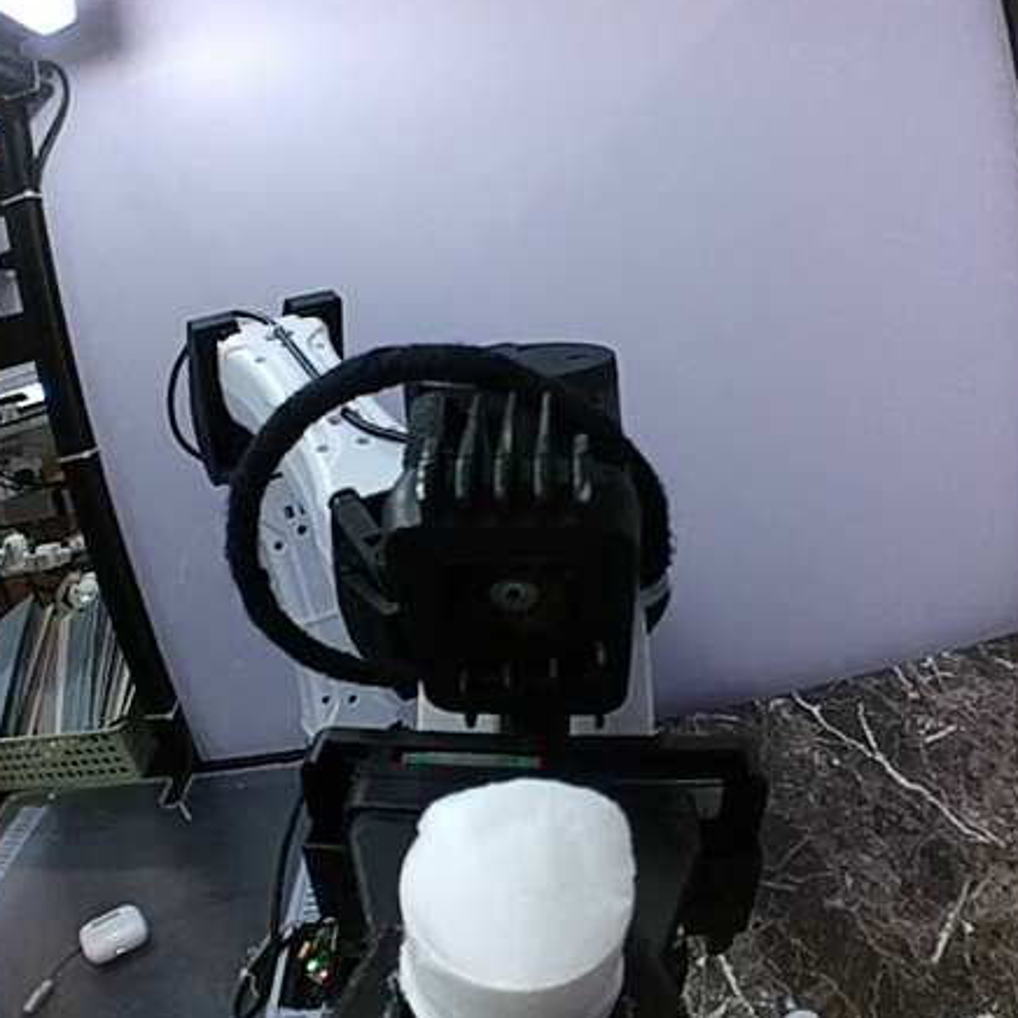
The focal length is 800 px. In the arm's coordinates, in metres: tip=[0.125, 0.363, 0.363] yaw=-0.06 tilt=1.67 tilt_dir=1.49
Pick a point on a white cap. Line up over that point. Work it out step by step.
White cap: at (514, 886)
Going straight down, the gripper lands: below the image
Error right in the image ≈ 0.005 m
Error up in the image ≈ -0.020 m (as if seen from straight overhead; perspective puts the point's pixel above the landing spot)
Image right, in the arm's axes = (cos(yaw), sin(yaw)) = (cos(-0.06), sin(-0.06)) = (0.998, -0.060)
Image up, in the arm's axes = (-sin(yaw), cos(yaw)) = (0.060, 0.998)
Move = error right × image right + error up × image up = 0.005 × (0.998, -0.060) + (-0.020) × (0.060, 0.998) = (0.004, -0.020) m
Goal = tip + move = (0.125, 0.363) + (0.004, -0.020) = (0.129, 0.343) m
Distance to move = √(0.004² + (-0.020)²) = 0.02040 m
Lined up to begin with (within 0.02 m)? 0.02040 ≥ 0.02, so no
